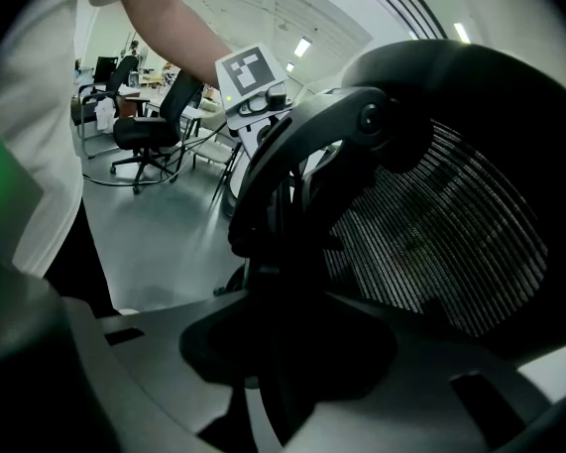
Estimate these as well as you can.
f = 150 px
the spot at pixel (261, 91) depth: 5.6 inches
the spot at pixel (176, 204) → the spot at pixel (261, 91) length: 55.0 inches
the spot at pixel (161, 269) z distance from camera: 33.0 inches
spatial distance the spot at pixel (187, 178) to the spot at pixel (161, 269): 39.9 inches
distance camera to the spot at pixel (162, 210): 42.2 inches
